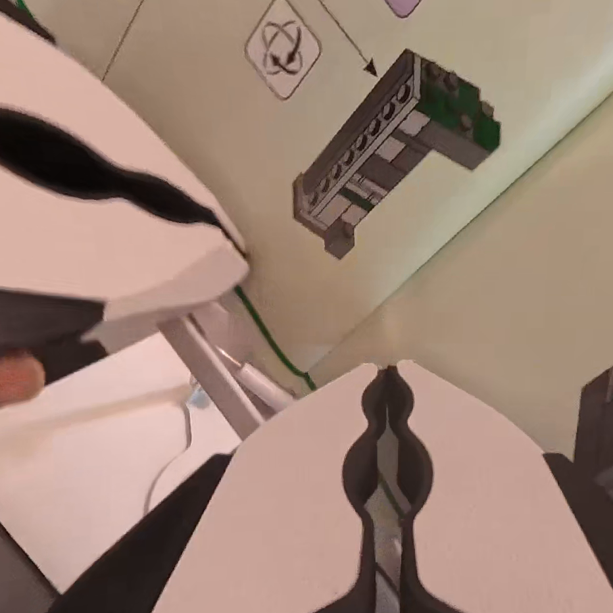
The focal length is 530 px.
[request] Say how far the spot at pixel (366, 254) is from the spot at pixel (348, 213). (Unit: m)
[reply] 0.010 metres
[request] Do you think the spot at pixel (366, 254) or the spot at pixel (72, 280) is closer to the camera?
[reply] The spot at pixel (72, 280)
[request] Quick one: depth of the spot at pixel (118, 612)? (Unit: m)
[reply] 0.067 metres
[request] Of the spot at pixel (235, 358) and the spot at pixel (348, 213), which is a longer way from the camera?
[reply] The spot at pixel (235, 358)
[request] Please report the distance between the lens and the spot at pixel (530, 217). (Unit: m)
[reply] 0.113 metres
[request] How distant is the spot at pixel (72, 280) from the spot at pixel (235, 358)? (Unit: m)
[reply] 0.057 metres
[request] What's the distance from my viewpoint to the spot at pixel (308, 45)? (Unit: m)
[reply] 0.130 metres
